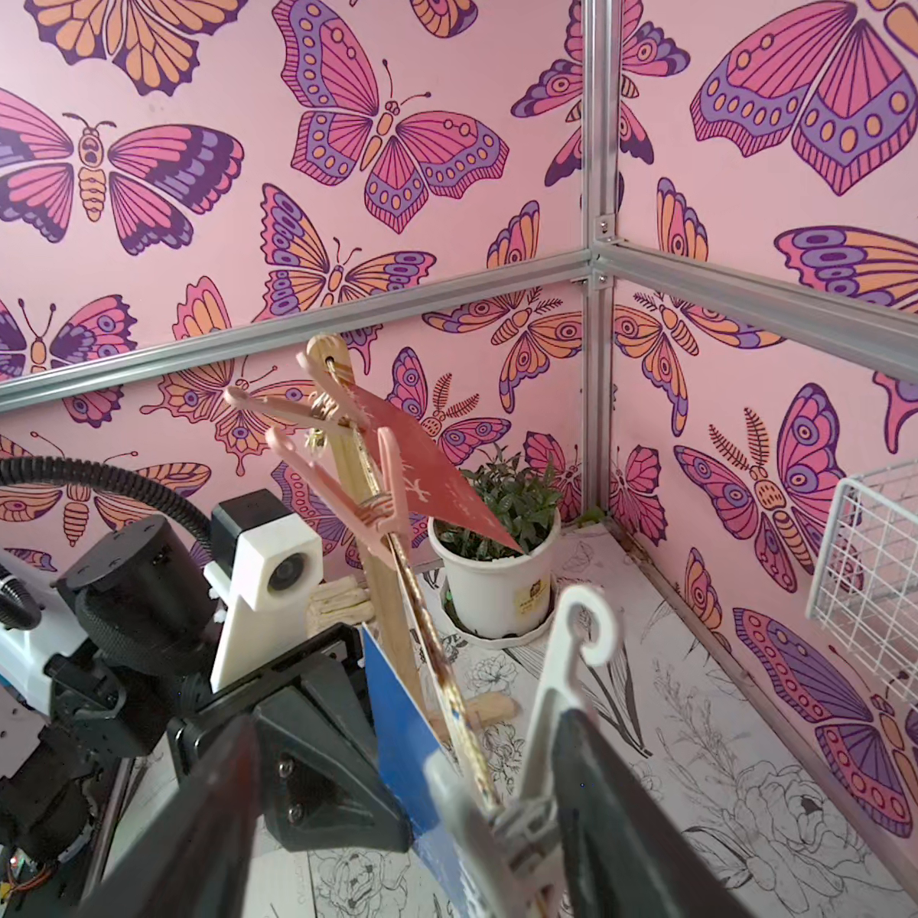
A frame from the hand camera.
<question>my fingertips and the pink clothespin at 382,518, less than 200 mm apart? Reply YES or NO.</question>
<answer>YES</answer>
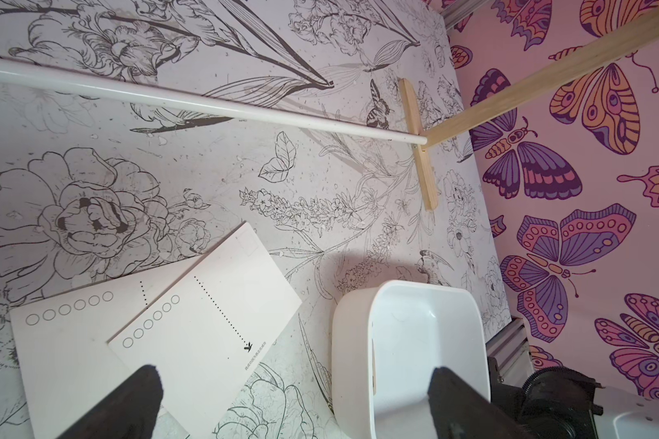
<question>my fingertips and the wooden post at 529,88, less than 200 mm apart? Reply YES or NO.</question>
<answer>NO</answer>
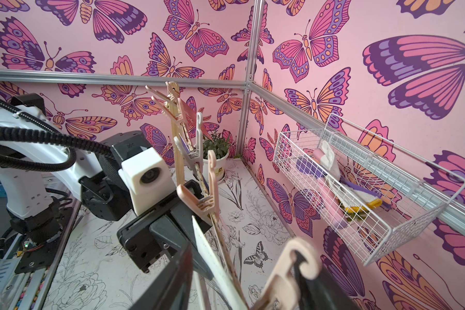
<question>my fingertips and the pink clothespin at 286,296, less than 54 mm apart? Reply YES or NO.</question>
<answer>YES</answer>
